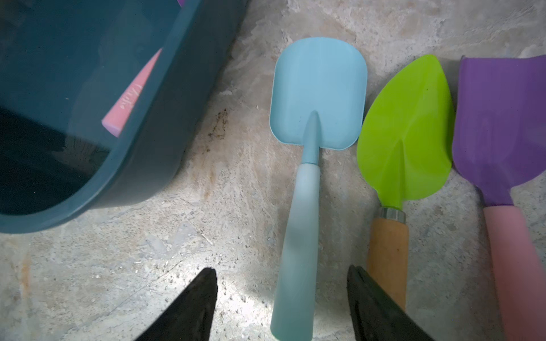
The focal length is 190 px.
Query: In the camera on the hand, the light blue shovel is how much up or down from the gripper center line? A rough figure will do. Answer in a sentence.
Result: It's 3 in up.
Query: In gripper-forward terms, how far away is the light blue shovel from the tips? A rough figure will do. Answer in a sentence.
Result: I'd say 4 in.
